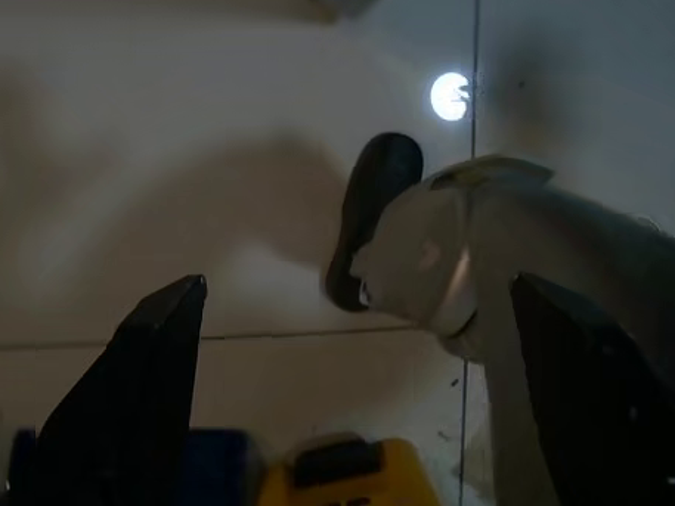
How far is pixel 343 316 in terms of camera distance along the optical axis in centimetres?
66.2

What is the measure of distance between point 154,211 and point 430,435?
1.323 ft

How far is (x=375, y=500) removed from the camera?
626 mm

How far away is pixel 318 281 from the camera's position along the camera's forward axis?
644mm

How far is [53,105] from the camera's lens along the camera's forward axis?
56.7 centimetres

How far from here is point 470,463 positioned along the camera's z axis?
2.467 ft

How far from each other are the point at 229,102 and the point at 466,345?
0.40 meters

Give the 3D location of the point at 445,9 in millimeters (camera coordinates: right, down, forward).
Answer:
(104, -237, 578)

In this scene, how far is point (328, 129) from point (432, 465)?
1.364 feet

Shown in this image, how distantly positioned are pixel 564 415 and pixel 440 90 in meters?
0.55

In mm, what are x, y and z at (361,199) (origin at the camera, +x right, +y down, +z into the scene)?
(23, -53, 591)

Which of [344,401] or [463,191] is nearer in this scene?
[463,191]

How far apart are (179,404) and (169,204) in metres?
0.53

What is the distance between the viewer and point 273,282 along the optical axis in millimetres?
636

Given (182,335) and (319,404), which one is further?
(319,404)

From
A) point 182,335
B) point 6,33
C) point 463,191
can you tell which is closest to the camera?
point 182,335

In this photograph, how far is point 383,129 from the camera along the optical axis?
606 mm

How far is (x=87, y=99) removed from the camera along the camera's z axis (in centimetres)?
56.9

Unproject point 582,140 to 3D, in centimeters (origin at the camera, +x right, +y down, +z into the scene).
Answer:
(25.4, -11.7, 62.5)

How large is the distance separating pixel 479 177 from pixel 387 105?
1.104 ft

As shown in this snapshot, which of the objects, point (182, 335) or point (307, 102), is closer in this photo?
point (182, 335)

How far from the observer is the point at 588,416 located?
86mm

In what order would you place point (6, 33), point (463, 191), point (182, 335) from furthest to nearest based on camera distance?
point (6, 33), point (463, 191), point (182, 335)
